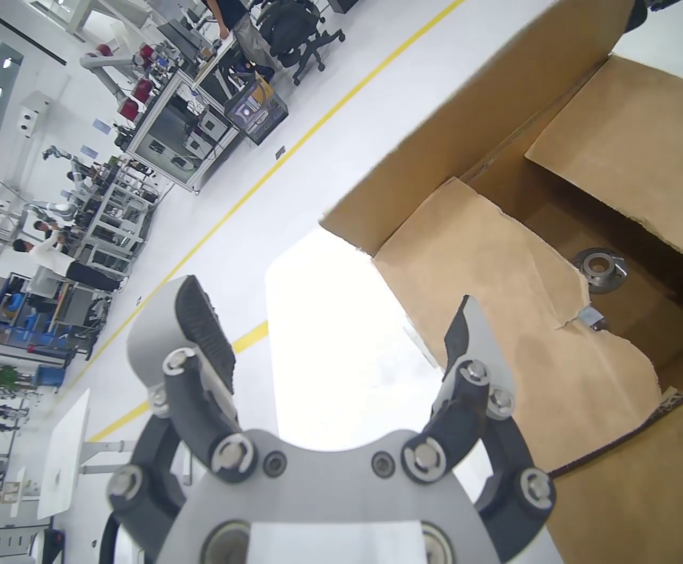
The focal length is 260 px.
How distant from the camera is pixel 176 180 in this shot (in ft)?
10.137

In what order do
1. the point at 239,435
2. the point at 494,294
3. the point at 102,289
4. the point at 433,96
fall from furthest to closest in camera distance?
the point at 102,289 → the point at 433,96 → the point at 494,294 → the point at 239,435

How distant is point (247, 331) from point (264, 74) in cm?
310.7

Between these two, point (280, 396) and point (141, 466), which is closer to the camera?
point (141, 466)

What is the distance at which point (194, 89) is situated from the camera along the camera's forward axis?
2.365 metres

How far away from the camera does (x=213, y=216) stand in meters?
2.674

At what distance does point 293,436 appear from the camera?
18.40 inches

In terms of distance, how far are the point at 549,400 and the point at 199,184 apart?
3.997 m

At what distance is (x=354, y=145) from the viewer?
1.663 meters

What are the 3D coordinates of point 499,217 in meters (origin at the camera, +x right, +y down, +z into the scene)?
(0.149, -0.059, 0.224)

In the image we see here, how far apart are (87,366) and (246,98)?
464.3 centimetres

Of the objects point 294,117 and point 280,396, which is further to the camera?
point 294,117

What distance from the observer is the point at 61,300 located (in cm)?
397.0

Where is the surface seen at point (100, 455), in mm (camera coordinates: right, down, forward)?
(-2309, 1706, 2323)

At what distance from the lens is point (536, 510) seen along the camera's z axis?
6.0 cm

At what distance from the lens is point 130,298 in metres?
3.524

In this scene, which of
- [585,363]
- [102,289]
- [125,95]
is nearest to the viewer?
[585,363]

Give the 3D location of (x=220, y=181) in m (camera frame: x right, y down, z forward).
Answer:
(-1.310, -1.190, 2.921)

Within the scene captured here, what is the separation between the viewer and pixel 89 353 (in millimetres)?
4016

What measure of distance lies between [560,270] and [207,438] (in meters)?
0.240

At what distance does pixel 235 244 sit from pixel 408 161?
7.098 ft

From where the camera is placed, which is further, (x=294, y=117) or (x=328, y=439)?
(x=294, y=117)

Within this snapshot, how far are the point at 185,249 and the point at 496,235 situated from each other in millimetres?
3213
